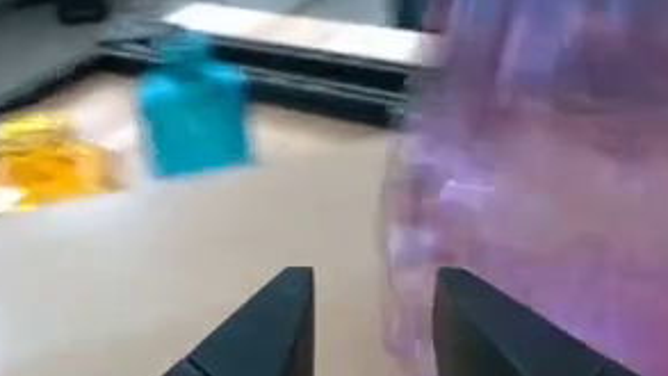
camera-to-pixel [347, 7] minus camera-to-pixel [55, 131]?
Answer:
298.5 cm farther.
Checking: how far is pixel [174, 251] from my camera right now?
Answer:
The depth is 18.0 cm.
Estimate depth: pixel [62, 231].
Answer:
The camera is 19.0 cm from pixel [62, 231].
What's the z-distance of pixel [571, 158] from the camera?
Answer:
That's 12.5 cm.
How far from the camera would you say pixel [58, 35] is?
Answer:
About 328.6 cm.
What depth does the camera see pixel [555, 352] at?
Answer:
It's roughly 7.7 cm from the lens.
